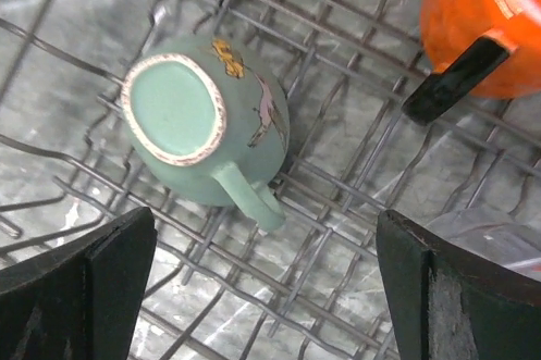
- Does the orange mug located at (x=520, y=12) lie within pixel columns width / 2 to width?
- Yes
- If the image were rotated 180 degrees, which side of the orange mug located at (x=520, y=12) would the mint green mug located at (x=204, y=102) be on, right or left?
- Right
